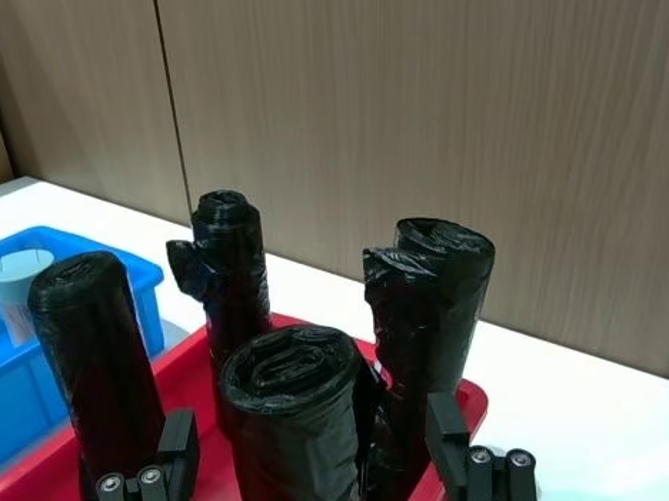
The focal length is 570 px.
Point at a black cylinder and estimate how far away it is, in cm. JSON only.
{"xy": [296, 384], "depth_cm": 17.5}
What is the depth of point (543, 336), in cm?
44.7
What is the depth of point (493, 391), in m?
0.40
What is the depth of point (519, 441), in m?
0.36
